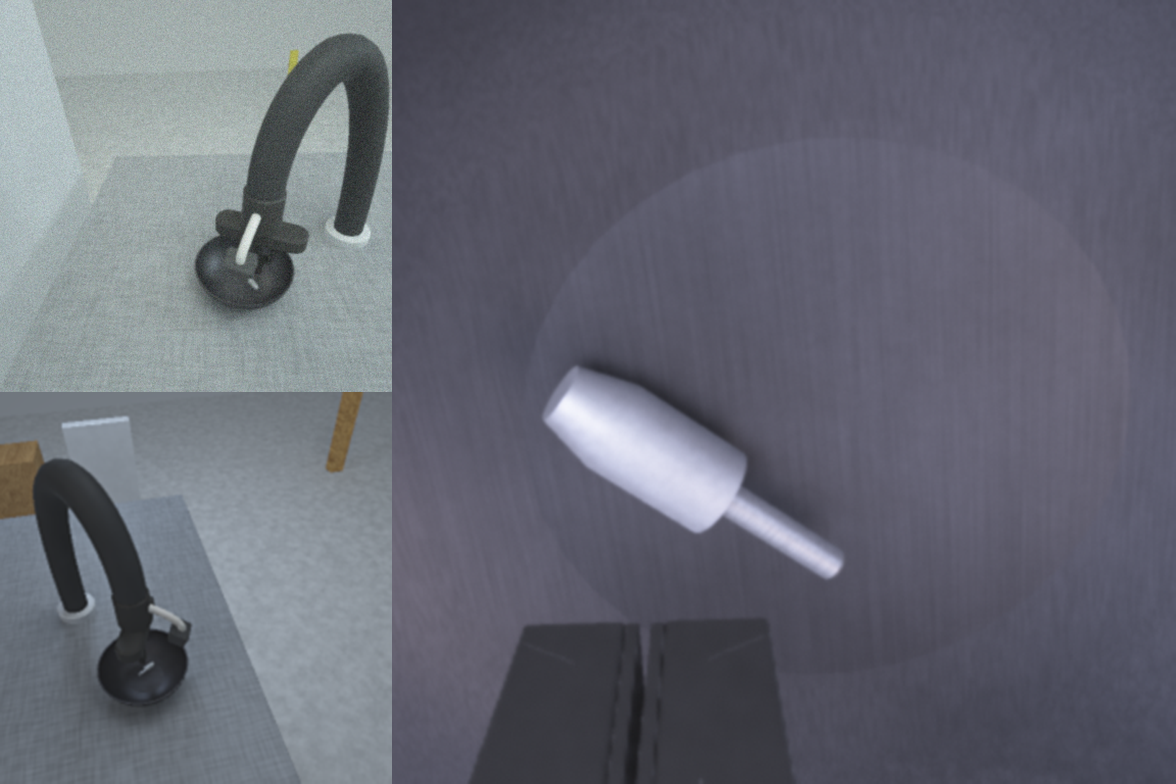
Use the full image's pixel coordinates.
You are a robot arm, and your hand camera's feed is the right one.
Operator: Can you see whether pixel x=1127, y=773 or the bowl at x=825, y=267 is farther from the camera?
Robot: Pixel x=1127, y=773 is farther.
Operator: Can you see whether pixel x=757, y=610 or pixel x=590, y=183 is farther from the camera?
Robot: Pixel x=757, y=610 is farther.
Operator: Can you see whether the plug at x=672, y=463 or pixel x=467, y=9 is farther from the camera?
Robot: The plug at x=672, y=463 is farther.
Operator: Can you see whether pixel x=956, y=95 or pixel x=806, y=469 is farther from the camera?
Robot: Pixel x=806, y=469 is farther.
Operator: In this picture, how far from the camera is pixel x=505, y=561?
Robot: Roughly 14.5 cm.
